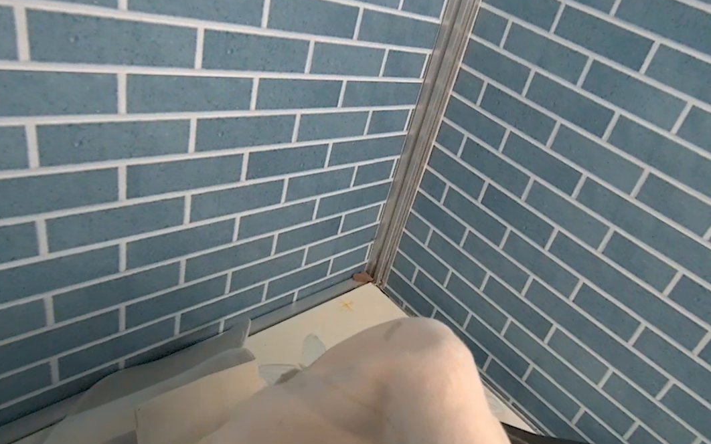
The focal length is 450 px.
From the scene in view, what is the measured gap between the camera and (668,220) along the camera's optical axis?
1.618 ft

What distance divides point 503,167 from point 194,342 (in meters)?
0.491

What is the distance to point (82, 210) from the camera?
0.454m

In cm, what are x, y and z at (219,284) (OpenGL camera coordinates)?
(-17.0, -7.7, -62.9)

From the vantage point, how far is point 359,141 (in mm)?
661

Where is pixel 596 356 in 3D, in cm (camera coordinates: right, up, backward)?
(34.7, -18.2, -59.5)

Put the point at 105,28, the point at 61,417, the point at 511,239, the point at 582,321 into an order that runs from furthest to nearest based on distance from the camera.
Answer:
the point at 511,239, the point at 582,321, the point at 61,417, the point at 105,28

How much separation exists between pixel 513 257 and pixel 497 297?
7.4 centimetres

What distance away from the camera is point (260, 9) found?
1.492ft

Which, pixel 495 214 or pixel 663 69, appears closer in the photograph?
pixel 663 69

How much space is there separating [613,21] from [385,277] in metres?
0.547

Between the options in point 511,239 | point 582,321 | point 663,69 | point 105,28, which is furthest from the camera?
point 511,239

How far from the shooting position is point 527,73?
0.586 meters

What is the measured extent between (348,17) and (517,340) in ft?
1.657

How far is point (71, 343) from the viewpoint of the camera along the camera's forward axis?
526 mm

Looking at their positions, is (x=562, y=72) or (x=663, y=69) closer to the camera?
(x=663, y=69)

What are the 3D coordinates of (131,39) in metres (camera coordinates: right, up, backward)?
(-0.176, 0.140, -0.400)

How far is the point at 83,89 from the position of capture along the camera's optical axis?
399 millimetres

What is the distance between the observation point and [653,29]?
1.525 ft

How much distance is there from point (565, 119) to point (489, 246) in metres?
0.218

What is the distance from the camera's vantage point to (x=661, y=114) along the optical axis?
0.476 m

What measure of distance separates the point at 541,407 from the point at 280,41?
0.618 m

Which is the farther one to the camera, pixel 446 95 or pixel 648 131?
pixel 446 95
